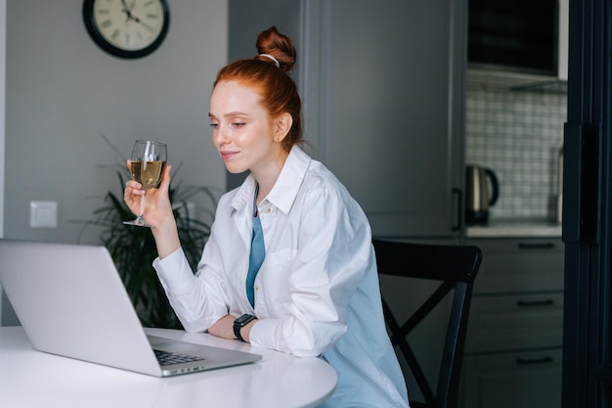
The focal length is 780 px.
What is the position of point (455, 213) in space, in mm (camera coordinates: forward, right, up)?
(3260, 624, -41)

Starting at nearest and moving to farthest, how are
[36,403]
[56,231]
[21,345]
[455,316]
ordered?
[36,403] < [21,345] < [455,316] < [56,231]

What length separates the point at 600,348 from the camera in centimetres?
189

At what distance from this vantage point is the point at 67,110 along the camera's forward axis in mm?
3152

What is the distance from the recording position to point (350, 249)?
1608 mm

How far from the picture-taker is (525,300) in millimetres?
3477

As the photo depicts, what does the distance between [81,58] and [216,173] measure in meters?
0.74

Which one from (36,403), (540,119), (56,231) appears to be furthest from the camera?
(540,119)

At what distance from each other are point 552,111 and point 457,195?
1348 millimetres

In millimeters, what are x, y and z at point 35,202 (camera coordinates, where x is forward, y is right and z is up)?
(3084, -1071, 8)

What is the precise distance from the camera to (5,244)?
139cm

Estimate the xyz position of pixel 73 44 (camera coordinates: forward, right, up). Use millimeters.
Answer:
(3160, -942, 647)

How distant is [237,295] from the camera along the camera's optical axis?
1814 mm

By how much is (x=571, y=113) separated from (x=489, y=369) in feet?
5.75

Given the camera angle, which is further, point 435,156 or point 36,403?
point 435,156

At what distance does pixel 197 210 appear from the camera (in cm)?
341

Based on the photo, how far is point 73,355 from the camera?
1370 millimetres

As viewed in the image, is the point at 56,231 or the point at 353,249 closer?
the point at 353,249

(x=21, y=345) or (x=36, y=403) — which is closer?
(x=36, y=403)

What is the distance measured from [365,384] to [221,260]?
466 mm

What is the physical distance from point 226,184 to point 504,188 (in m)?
1.62

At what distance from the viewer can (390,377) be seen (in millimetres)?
1741

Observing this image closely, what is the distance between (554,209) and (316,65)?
1.99 meters
